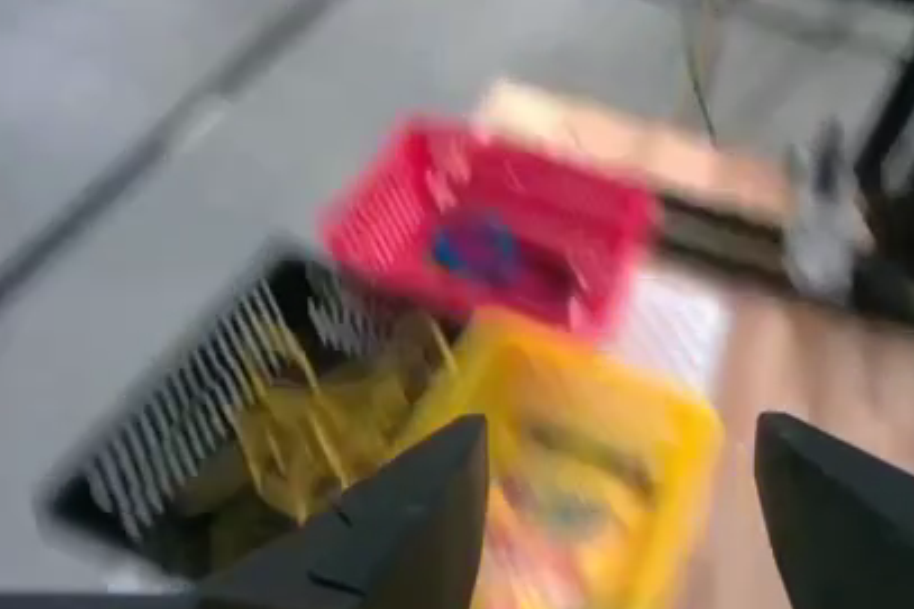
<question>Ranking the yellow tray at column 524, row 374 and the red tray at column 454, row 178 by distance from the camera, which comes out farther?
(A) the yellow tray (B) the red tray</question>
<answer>(B) the red tray</answer>
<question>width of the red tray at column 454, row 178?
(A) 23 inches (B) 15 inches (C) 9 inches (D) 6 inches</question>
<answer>(D) 6 inches</answer>
